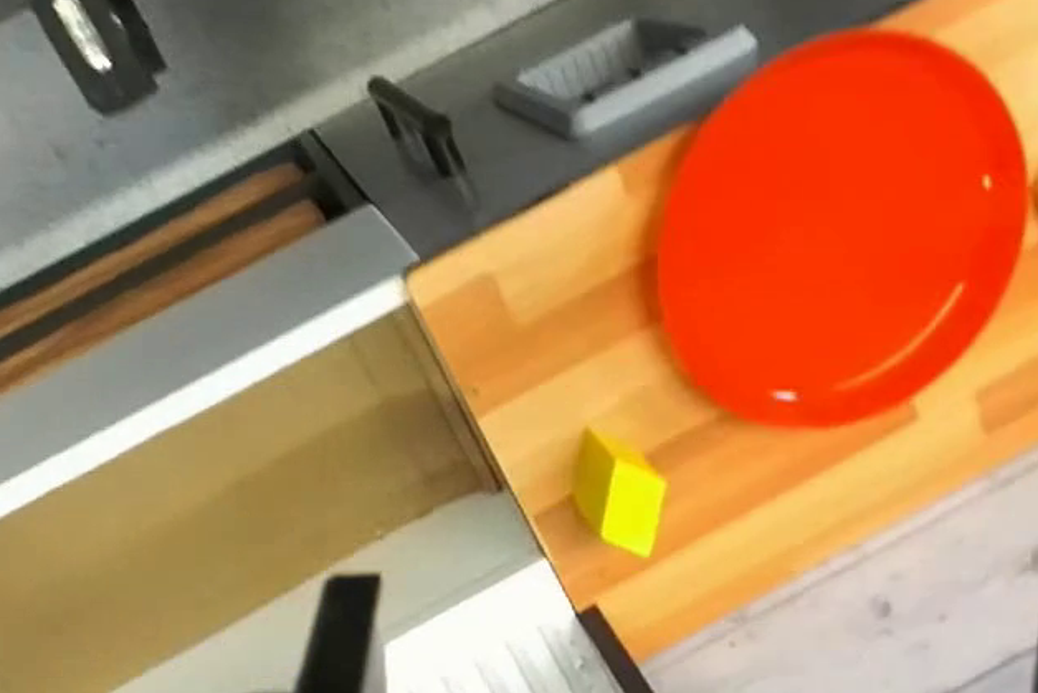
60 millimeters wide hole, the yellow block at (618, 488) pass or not yes
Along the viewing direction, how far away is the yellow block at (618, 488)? 566 millimeters
